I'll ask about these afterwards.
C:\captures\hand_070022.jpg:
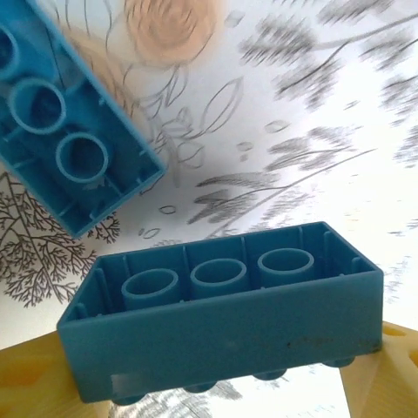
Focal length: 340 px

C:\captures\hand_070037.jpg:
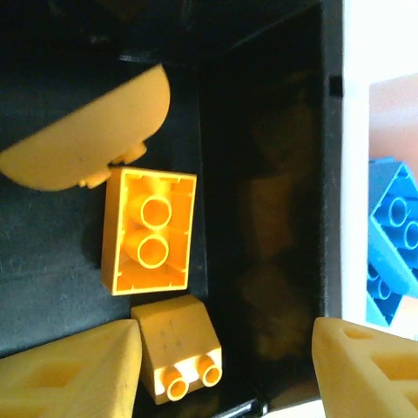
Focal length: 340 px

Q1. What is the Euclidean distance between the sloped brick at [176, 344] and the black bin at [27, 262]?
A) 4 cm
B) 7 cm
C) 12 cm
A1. B)

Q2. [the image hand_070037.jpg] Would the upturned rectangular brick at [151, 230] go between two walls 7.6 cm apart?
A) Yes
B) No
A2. A)

